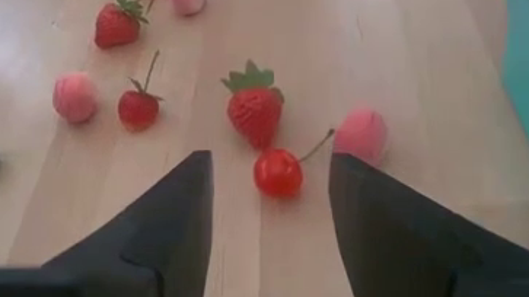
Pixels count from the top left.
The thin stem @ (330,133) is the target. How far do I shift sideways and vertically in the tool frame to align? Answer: right: 50mm / down: 56mm
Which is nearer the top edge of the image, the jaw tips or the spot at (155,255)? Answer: the jaw tips
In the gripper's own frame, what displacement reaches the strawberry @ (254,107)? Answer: right: 5mm / down: 38mm / forward: 157mm
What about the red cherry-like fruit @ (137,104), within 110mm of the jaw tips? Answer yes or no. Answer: no
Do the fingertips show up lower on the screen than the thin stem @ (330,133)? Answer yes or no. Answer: yes
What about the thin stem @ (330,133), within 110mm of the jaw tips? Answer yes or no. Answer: no
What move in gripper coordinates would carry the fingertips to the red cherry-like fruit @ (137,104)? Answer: left: 68mm / down: 48mm / forward: 189mm
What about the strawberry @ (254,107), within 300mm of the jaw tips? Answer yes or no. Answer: yes
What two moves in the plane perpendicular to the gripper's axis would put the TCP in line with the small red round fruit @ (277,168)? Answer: right: 16mm / down: 60mm
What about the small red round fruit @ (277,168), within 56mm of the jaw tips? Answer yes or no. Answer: no
